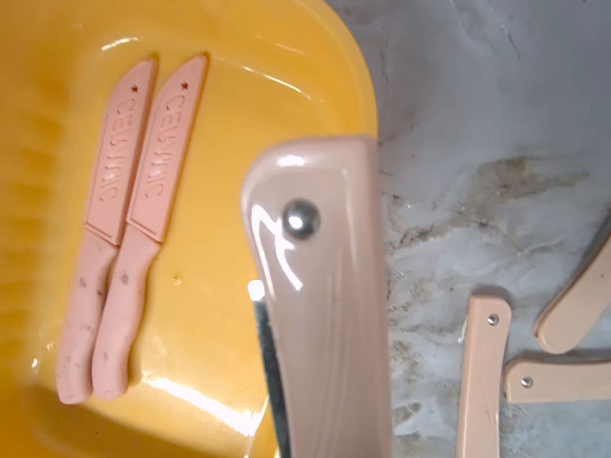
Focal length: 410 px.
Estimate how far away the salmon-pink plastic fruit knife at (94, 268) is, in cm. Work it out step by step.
True span ≈ 16.4 cm
Opposite edges: (68, 403), (135, 65)
Span in pixels = √((135 - 68)² + (403 - 65)²) = 345 px
Distance from the camera = focal length × true span / span in pixels = 410 × 16.4 / 345 = 19.5 cm
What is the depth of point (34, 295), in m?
0.212
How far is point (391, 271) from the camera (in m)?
0.220
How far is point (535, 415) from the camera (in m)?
0.230
